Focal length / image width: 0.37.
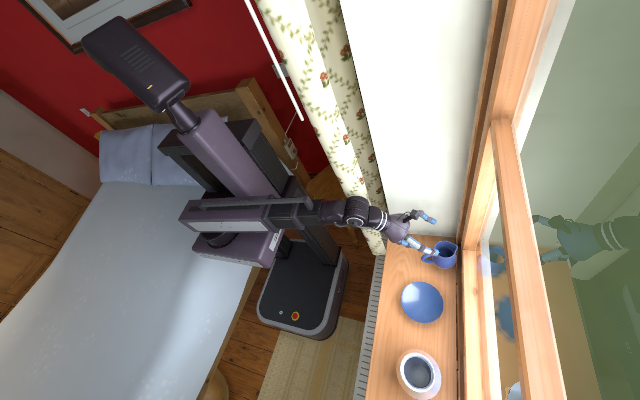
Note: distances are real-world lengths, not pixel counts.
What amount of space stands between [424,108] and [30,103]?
3.923 meters

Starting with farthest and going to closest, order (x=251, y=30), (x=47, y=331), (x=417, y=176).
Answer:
(x=47, y=331) → (x=251, y=30) → (x=417, y=176)

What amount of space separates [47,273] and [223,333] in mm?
1567

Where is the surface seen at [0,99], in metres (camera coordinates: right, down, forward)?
(-3.213, -1.011, 2.554)

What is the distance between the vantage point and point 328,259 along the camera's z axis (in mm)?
1500

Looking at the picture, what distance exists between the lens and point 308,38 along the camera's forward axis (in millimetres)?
471

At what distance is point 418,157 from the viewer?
25.84 inches

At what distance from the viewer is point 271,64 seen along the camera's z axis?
1.529 meters

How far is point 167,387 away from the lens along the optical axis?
45.36 inches

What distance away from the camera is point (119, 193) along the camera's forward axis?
78.75 inches

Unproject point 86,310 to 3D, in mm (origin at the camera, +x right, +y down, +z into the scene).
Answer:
(-1402, 663, 1525)

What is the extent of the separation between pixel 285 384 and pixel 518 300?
162.4 cm

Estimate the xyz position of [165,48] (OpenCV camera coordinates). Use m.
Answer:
(-0.995, -0.976, 1.637)

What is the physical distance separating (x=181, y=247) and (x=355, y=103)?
131.3 centimetres

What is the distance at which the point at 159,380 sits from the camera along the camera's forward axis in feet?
3.734

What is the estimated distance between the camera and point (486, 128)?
0.455 meters

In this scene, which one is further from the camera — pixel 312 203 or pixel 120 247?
pixel 120 247

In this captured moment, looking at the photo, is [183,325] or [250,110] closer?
[183,325]

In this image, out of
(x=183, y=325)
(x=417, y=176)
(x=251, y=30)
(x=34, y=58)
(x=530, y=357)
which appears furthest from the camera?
(x=34, y=58)

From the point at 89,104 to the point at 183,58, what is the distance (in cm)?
143.8

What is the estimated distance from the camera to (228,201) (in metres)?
0.833

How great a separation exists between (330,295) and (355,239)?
46.8 centimetres

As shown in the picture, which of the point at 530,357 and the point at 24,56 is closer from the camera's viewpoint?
the point at 530,357
